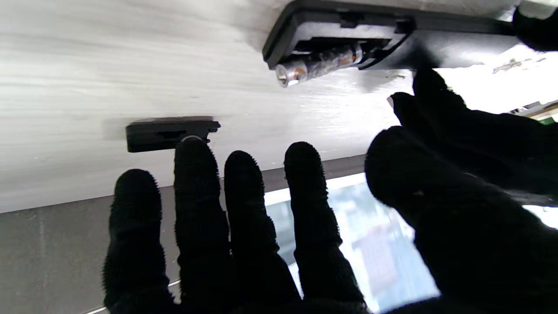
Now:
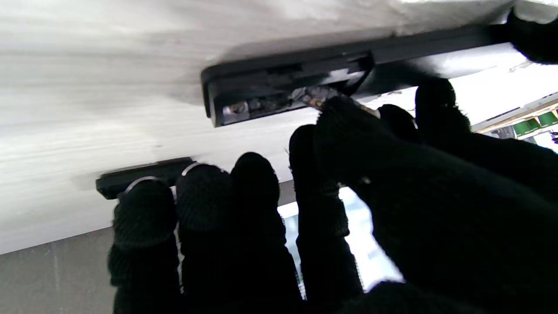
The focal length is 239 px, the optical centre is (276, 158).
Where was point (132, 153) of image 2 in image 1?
[169, 101]
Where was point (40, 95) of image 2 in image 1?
[134, 15]
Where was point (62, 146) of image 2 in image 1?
[118, 78]
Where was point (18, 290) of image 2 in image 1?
[1, 253]
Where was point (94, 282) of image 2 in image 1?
[82, 251]
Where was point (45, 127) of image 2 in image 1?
[118, 52]
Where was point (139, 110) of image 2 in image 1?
[200, 50]
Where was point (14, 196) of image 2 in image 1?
[43, 133]
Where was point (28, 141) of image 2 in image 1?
[96, 65]
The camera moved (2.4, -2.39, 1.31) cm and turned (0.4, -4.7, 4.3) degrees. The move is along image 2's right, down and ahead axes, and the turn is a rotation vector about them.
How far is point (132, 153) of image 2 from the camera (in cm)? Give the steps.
In image 1: (169, 101)
Lens distortion: small
Without the rotation = (169, 101) rotated by (-0.4, 4.7, -4.3) degrees = (188, 112)
Shift in x = 188 - 132 = 56 px
Pixels from centre = 188 - 276 = -88 px
Depth = (focal length × move right - pixels from centre × move ahead) / shift = (239 × 2.4 - (-88) × 1.31) / 56 = (573.6 - (-115.28)) / 56 = 688.88 / 56 = 12.3 cm
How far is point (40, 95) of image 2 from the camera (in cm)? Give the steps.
In image 1: (134, 15)
Lens distortion: small
Without the rotation = (134, 15) rotated by (-0.4, 4.7, -4.3) degrees = (150, 33)
Shift in x = 150 - 40 = 110 px
Pixels from centre = 150 - 276 = -126 px
Depth = (focal length × move right - pixels from centre × move ahead) / shift = (239 × 2.4 - (-126) × 1.31) / 110 = (573.6 - (-165.06)) / 110 = 738.66 / 110 = 6.7 cm
